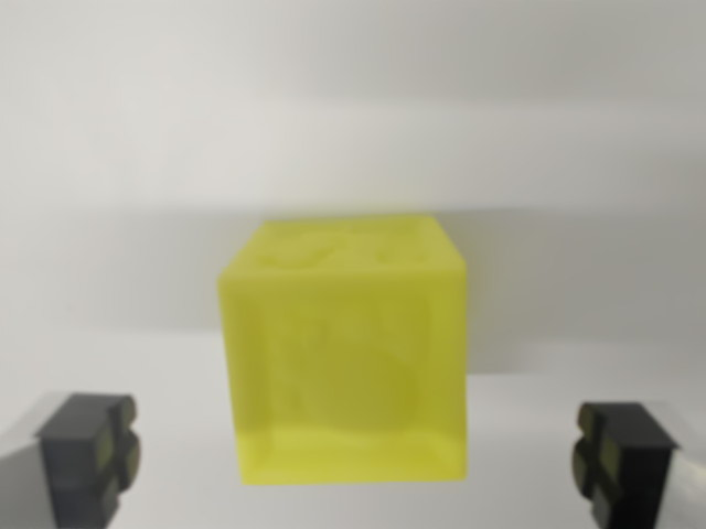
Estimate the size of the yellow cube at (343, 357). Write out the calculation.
Real size ≈ 7.2 cm
Endpoints: (340, 219), (346, 482)
Apparent size = √((346 - 340)² + (482 - 219)²) = 263 px
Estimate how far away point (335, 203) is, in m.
0.167
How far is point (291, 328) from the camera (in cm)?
12.7
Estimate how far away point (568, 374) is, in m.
0.182
